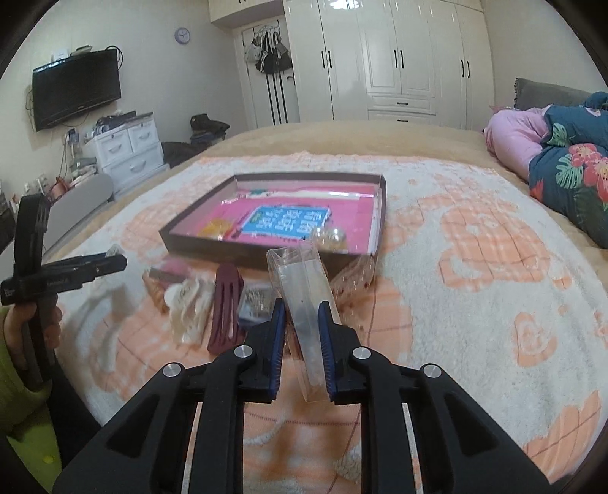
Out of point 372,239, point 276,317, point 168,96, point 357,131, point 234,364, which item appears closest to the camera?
point 234,364

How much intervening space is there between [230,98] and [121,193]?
88.32 inches

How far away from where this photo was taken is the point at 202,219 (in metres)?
0.385

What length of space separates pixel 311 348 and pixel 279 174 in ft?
1.248

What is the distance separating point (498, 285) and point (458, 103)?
2.719 m

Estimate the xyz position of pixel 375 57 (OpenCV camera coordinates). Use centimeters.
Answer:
(78.5, -204.6, 175.6)

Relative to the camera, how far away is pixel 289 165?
573mm

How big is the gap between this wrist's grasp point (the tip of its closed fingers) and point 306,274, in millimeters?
23

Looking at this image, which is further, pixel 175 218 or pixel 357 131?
pixel 357 131

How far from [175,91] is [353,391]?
267.1 cm

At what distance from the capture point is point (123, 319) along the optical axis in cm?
20.5

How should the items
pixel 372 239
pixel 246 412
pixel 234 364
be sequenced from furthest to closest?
1. pixel 372 239
2. pixel 246 412
3. pixel 234 364

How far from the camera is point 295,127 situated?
1.298 metres

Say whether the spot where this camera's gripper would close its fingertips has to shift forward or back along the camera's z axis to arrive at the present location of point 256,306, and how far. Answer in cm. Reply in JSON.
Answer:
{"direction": "forward", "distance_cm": 6.5}

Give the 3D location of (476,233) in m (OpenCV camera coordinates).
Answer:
(0.247, -0.023, 0.262)

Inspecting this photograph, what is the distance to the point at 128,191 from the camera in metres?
1.198

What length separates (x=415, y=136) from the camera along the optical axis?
35.56 inches

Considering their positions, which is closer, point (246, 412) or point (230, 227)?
point (246, 412)

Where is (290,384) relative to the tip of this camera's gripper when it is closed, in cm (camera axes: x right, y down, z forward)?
(-0.9, 5.9, 1.7)

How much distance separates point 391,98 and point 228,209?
8.181 ft

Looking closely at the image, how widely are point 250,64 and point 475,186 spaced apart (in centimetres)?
346.2

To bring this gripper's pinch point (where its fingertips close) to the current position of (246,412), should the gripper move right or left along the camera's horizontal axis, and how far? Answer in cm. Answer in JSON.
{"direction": "left", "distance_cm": 3.9}

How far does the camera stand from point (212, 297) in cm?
22.3

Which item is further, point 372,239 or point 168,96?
point 168,96

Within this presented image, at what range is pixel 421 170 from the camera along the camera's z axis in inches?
19.01

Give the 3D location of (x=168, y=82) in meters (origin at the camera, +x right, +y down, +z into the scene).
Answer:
(-1.317, -1.654, 1.567)

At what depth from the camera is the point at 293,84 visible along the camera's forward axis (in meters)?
2.579
